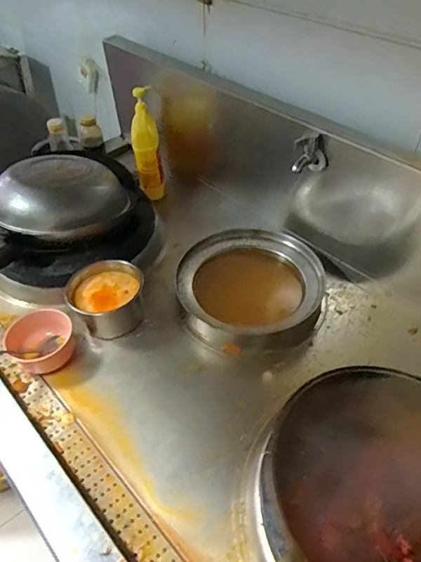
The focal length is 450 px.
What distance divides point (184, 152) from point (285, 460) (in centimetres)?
92.8

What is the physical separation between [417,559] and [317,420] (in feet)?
0.632

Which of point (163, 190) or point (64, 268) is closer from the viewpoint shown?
point (64, 268)

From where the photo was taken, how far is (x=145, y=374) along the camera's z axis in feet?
2.841

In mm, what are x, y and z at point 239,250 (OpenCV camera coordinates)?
(64, -67, 994)

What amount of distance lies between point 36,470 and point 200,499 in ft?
0.864

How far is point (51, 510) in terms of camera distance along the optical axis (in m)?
0.650

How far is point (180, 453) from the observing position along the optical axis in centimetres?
74.2

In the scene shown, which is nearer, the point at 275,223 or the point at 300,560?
the point at 300,560

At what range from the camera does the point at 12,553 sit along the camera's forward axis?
134.2cm

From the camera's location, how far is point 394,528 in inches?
22.23

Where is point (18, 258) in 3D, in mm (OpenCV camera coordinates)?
(-396, -46, 931)

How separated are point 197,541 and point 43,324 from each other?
1.588 feet

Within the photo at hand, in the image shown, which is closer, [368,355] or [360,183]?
[368,355]

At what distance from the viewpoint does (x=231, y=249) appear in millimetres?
1000

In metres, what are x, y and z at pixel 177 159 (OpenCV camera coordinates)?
(-0.093, -0.347, 1.286)

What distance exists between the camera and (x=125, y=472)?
2.385 feet

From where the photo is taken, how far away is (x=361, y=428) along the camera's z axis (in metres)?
0.610

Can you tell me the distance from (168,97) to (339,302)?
0.724m

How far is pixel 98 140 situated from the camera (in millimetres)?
1352

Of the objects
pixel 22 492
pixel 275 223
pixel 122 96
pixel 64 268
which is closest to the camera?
pixel 22 492

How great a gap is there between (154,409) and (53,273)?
40.3 centimetres

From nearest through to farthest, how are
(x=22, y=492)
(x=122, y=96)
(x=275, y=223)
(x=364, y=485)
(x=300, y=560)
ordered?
(x=300, y=560) → (x=364, y=485) → (x=22, y=492) → (x=275, y=223) → (x=122, y=96)
